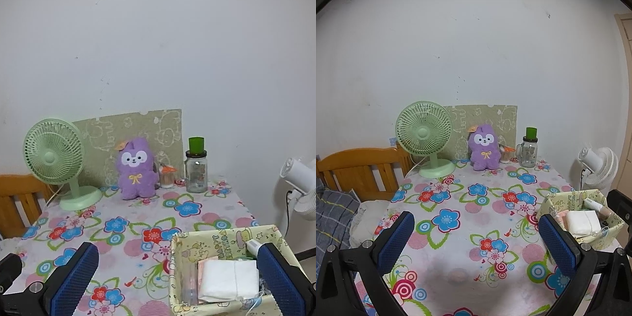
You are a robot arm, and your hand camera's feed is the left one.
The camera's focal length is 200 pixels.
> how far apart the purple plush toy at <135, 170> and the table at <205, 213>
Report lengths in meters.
Roughly 0.276 metres.
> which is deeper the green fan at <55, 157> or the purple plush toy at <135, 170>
The purple plush toy.
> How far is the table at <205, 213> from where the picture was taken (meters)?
Roughly 0.562 metres.
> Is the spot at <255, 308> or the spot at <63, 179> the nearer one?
The spot at <255, 308>.
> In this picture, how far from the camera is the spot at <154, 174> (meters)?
Roughly 0.714 metres.
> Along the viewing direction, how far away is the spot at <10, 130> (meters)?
Roughly 0.749 metres.
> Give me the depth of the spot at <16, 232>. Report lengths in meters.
Roughly 0.859 metres.
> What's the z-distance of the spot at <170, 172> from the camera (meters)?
Roughly 0.730 metres.
